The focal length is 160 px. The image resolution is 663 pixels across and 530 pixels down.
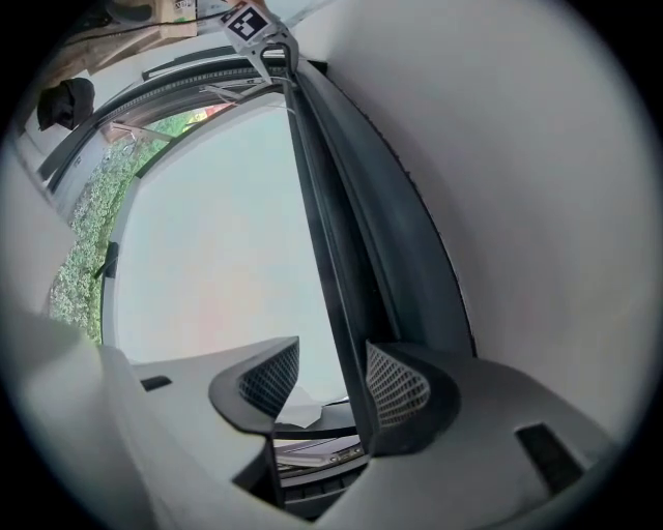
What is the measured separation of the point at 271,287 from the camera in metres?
0.226

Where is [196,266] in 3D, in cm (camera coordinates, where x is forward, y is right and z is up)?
(24.0, -25.5, -1.0)

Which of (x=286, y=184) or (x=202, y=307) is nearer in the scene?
(x=202, y=307)

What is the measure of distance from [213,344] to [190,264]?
159mm

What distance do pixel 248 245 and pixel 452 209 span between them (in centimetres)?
30.3

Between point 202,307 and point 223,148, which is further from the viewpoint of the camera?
point 223,148

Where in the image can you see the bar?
[326,238]

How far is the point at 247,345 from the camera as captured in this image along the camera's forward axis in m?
0.201

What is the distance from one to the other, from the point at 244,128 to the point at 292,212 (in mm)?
385

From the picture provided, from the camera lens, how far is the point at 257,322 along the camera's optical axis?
21.1cm

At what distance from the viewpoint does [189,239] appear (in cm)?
25.8

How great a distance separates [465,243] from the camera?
0.483ft

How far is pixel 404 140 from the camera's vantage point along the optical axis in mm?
193

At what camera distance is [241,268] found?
236 millimetres

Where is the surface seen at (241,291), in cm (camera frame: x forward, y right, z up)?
(22.5, -14.2, -4.8)

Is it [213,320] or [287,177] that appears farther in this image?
[287,177]

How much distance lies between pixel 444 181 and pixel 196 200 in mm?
479

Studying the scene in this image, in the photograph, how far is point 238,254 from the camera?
0.797 ft
